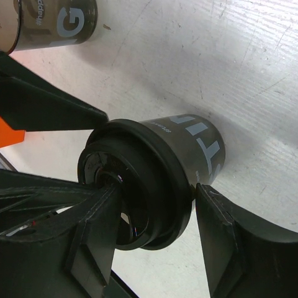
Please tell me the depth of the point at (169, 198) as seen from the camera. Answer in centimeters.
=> 13.5 centimeters
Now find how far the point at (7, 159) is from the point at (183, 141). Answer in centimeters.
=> 51.0 centimeters
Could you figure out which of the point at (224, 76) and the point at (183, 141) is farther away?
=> the point at (224, 76)
